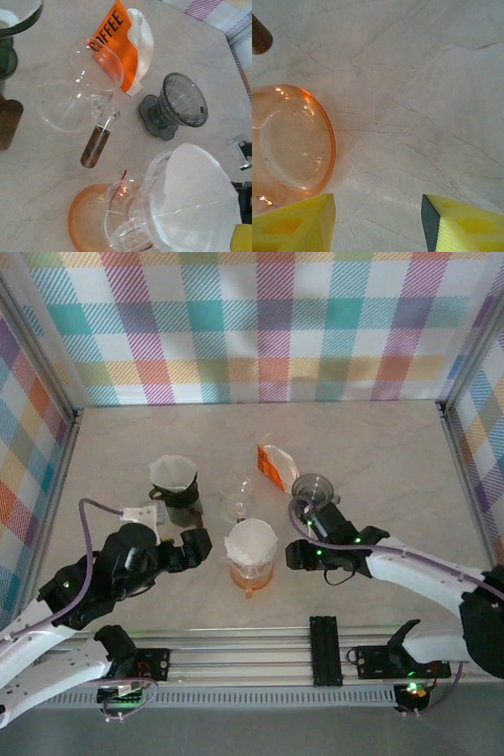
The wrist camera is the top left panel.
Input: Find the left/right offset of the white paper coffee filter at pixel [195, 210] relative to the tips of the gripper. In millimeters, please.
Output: Right 63 mm
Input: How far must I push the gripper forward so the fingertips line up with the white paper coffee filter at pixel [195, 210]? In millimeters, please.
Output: 70 mm
